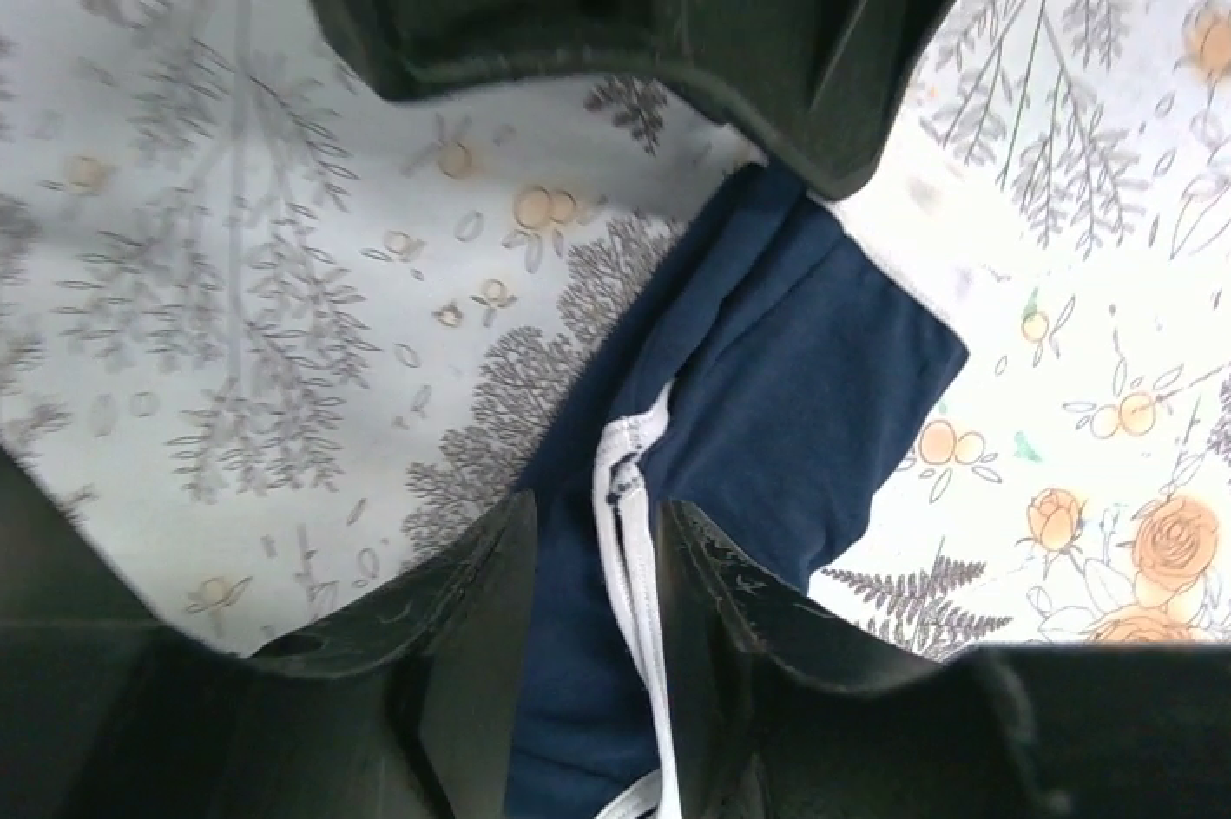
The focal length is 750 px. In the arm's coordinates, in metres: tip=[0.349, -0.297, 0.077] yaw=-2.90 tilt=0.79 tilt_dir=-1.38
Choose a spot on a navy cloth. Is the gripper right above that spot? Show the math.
Navy cloth: pixel (809, 360)
Where the gripper would land: (583, 479)
Gap right in the image: about 0.059 m
Gap up in the image: about 0.032 m
Image right, in the arm's axes = (cos(yaw), sin(yaw)) = (cos(-2.90), sin(-2.90)) = (-0.971, -0.239)
Image up, in the arm's axes = (-sin(yaw), cos(yaw)) = (0.239, -0.971)
Move = gap right * image right + gap up * image up = 0.059 * (-0.971, -0.239) + 0.032 * (0.239, -0.971) = (-0.050, -0.045) m
New position = tip + move = (0.349, -0.297) + (-0.050, -0.045) = (0.299, -0.342) m
Distance to move = sqrt((-0.050)^2 + (-0.045)^2) = 0.067 m
Lined up (within 0.02 m)? 0.067 >= 0.02, so no
